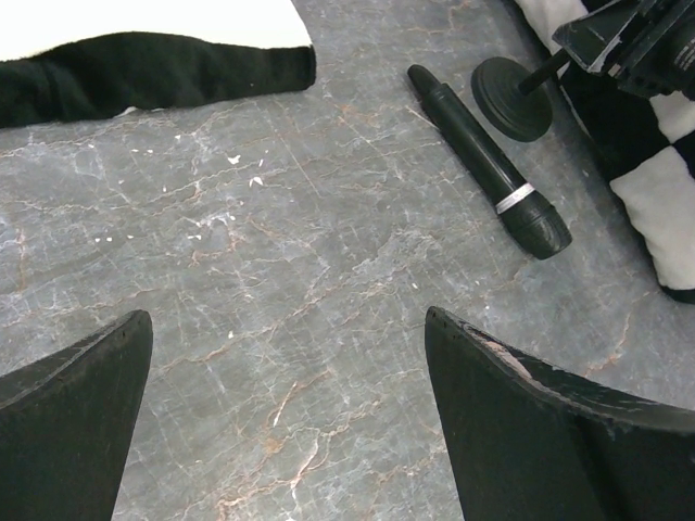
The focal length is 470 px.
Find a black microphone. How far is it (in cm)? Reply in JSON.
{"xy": [533, 223], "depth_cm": 44.3}
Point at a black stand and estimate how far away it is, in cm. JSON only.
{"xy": [514, 103], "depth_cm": 52.8}
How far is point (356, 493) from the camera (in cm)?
31.6
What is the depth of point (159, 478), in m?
0.273
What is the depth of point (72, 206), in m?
0.309
